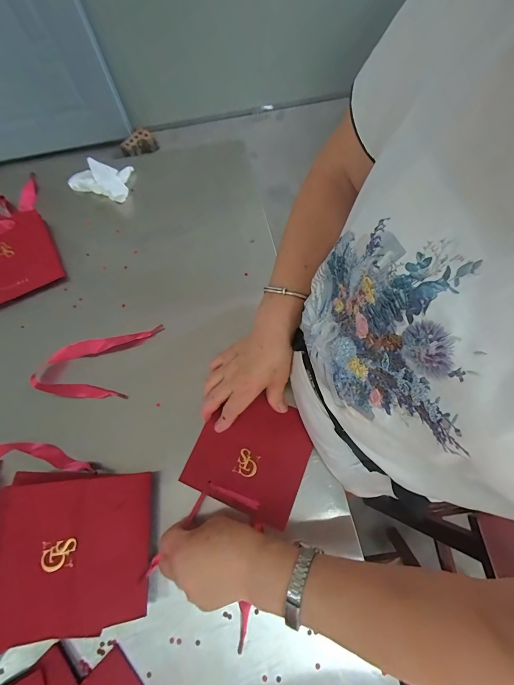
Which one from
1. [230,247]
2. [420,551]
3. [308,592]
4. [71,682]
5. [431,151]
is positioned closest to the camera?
[431,151]

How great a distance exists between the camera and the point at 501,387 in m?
0.151

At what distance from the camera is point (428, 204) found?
0.582 feet

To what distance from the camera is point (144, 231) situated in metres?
0.544

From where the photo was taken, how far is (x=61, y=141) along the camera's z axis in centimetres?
169.3

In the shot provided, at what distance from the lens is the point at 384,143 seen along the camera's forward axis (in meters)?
0.266

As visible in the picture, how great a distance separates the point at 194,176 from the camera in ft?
1.872

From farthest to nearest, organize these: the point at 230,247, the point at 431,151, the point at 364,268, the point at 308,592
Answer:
the point at 230,247, the point at 308,592, the point at 364,268, the point at 431,151

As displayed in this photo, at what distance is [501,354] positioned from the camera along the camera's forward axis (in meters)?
0.152

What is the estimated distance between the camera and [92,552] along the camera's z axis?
32.9cm

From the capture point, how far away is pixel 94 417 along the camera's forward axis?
46.2cm

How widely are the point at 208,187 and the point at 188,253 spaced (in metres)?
0.147

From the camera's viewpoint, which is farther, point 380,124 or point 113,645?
point 113,645

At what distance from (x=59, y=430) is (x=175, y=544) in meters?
0.264

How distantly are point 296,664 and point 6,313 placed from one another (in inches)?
23.01

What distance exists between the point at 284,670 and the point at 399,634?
0.644ft

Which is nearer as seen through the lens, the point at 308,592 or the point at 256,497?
the point at 308,592

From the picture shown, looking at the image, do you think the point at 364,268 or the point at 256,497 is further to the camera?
the point at 256,497

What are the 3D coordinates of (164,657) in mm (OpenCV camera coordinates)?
(-98, 334, 327)

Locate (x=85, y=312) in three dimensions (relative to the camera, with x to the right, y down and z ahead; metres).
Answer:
(-0.266, -0.047, 0.478)

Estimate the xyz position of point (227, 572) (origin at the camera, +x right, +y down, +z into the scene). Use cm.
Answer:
(-2.7, 21.3, 28.6)

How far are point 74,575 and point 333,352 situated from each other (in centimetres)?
34.8

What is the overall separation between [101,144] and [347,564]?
224.2 centimetres
